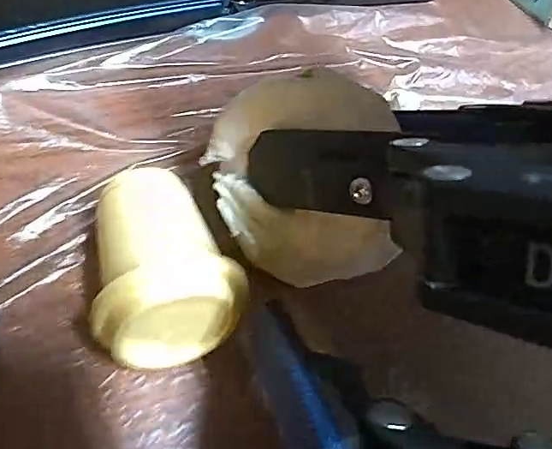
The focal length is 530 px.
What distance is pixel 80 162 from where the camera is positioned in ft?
0.502

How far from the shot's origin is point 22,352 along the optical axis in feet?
0.391

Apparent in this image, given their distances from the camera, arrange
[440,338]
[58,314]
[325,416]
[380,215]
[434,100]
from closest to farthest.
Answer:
[325,416] < [380,215] < [58,314] < [440,338] < [434,100]

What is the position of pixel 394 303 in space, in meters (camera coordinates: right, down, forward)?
(0.038, 0.024, 0.161)

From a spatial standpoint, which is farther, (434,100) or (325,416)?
(434,100)

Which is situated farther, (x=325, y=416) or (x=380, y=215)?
(x=380, y=215)

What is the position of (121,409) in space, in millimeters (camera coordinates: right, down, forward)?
(-36, 46, 121)

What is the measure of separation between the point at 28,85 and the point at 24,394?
10.6cm

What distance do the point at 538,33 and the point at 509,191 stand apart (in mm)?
302

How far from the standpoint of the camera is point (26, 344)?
121mm

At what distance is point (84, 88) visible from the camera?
168 mm

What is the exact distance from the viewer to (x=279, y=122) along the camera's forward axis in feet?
0.440

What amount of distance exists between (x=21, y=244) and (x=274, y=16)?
0.464 feet

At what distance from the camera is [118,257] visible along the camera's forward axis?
11.2 cm

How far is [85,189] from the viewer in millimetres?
149

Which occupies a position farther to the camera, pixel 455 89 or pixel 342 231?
pixel 455 89

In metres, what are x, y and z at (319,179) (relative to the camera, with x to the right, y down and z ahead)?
(0.010, -0.010, 0.114)

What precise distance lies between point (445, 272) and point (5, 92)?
151mm

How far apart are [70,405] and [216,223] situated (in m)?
0.068

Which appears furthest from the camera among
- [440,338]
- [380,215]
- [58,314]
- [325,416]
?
[440,338]

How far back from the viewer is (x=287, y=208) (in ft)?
0.431

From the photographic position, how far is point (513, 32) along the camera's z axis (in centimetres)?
28.9

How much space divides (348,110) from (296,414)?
76 millimetres
